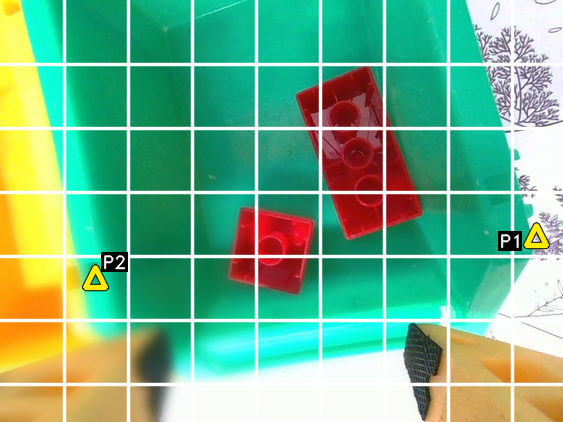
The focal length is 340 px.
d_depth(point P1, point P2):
1.9 inches
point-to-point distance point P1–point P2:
6.8 inches
